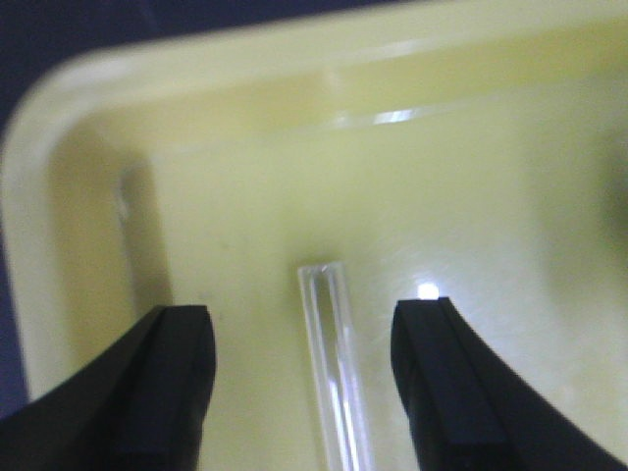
Pixel (x=354, y=247) from pixel (x=455, y=17), distance? Answer in a sentence. Answer: The actual distance between pixel (x=354, y=247) and pixel (x=455, y=17) is close to 92 mm.
Tell me how far into the scene pixel (x=62, y=46) sits, measured from the camera. Answer in a sentence. Answer: The distance from the camera to pixel (x=62, y=46) comes out to 198 mm.
Now determine: pixel (x=538, y=140) or pixel (x=455, y=17), which is farther from the camera? Answer in a sentence. Answer: Between pixel (x=455, y=17) and pixel (x=538, y=140), the one that lies farther from the camera is pixel (x=538, y=140).
